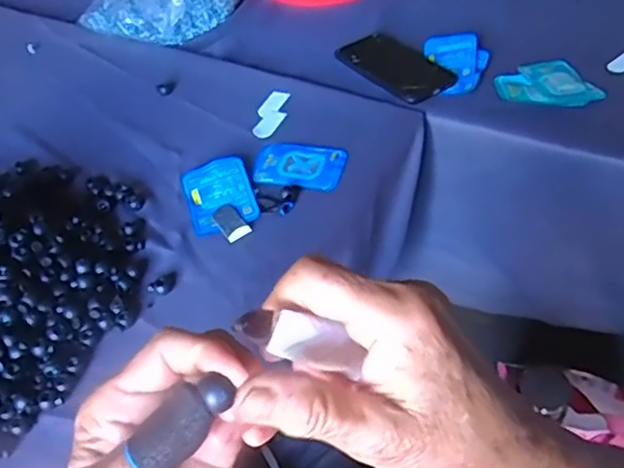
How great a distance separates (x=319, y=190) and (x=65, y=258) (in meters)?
0.245

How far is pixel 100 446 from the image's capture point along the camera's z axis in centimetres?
24.3

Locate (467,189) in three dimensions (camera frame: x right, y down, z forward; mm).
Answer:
(188, -54, 748)

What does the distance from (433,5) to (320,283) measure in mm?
779

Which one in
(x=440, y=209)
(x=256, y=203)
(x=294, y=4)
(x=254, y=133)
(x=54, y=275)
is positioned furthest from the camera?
(x=294, y=4)

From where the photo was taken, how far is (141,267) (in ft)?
1.865

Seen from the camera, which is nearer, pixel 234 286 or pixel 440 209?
pixel 234 286

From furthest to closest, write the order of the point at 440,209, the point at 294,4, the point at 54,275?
the point at 294,4 > the point at 440,209 > the point at 54,275

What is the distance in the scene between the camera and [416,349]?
0.217 m

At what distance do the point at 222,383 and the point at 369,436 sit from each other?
5.7 centimetres

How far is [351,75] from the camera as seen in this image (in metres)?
0.766

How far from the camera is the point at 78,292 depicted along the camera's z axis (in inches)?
21.09

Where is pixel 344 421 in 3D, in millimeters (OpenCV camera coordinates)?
(11, 65, 213)

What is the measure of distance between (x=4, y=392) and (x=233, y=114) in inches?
15.70

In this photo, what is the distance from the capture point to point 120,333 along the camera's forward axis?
51.5 cm

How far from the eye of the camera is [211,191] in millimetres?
634

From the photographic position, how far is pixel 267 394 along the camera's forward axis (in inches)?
8.20

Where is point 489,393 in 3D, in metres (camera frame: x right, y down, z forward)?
(0.066, 0.059, 0.227)

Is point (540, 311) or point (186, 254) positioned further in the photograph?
point (540, 311)

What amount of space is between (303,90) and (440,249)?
274 mm

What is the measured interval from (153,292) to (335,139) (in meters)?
0.265

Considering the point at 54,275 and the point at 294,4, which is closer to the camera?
the point at 54,275

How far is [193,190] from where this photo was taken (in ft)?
2.098
